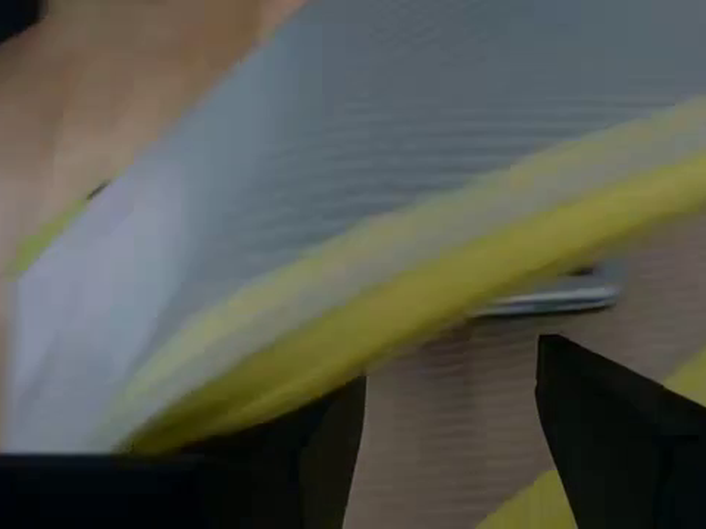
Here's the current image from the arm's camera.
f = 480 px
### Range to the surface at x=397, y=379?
168 mm

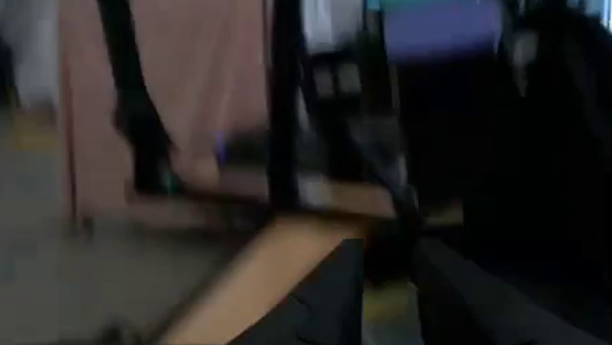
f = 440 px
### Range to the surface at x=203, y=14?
2197 mm

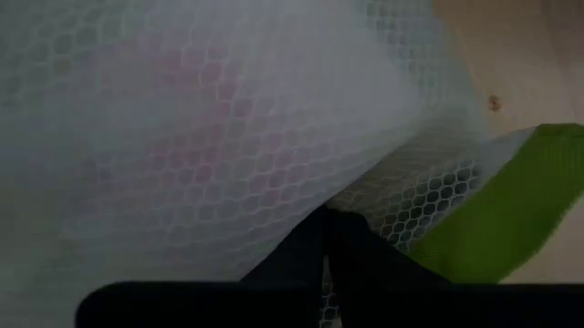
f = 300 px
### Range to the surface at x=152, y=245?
91 mm

